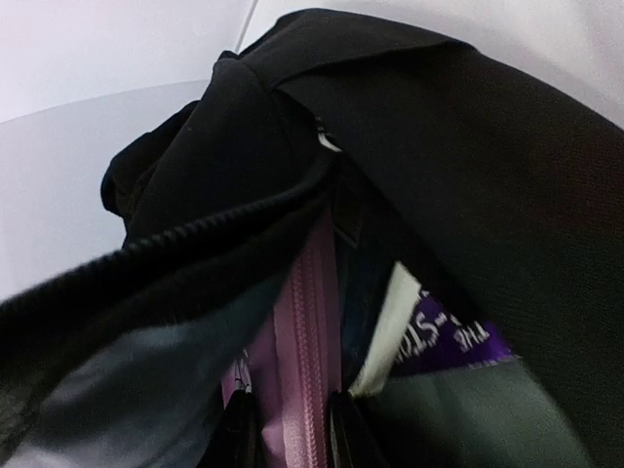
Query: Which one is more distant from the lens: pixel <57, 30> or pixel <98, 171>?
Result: Pixel <98, 171>
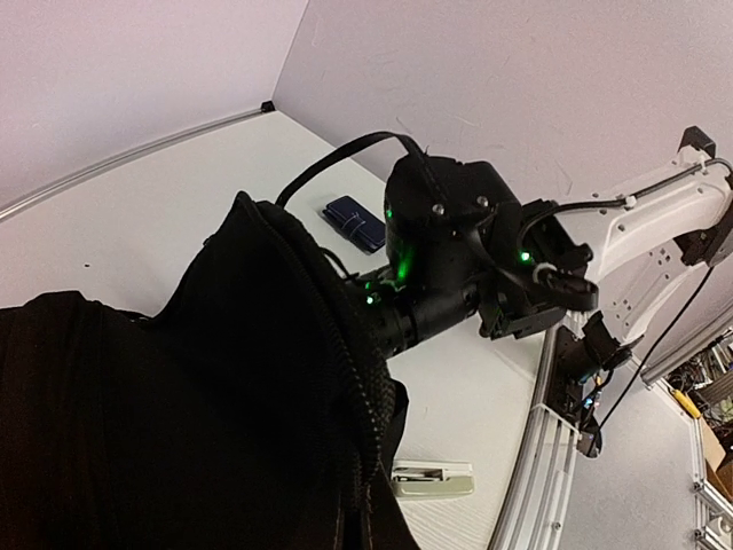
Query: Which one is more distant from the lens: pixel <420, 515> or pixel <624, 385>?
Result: Pixel <624, 385>
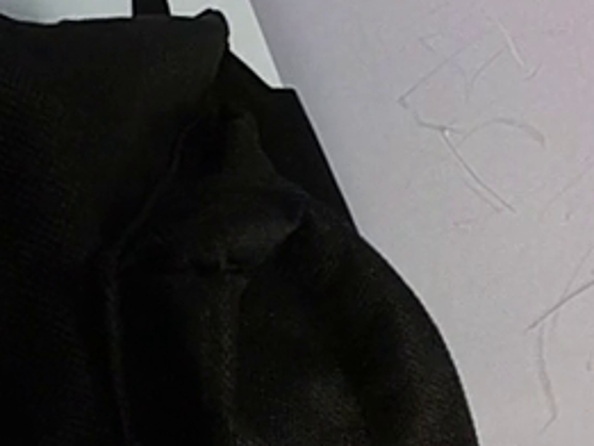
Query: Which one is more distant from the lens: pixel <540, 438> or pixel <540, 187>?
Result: Pixel <540, 438>
